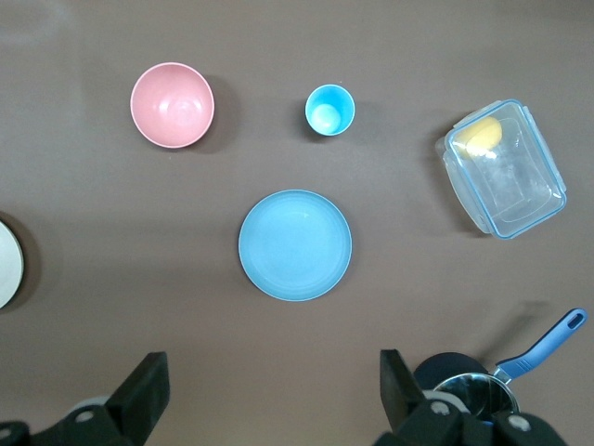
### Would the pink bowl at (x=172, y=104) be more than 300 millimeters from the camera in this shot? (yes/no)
yes

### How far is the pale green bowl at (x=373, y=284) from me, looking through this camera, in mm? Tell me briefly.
This image doesn't seem to have a pale green bowl in it.

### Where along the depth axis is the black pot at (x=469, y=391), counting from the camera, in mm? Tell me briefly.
From the viewpoint of this photo, the black pot at (x=469, y=391) is 630 millimeters away.

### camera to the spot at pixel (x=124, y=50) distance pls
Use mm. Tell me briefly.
The spot at pixel (x=124, y=50) lies at roughly 619 millimeters from the camera.

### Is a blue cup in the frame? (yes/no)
yes

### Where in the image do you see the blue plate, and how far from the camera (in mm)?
(x=295, y=245), 653 millimeters

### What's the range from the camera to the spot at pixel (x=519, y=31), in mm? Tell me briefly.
From the lens, the spot at pixel (x=519, y=31) is about 619 millimeters away.

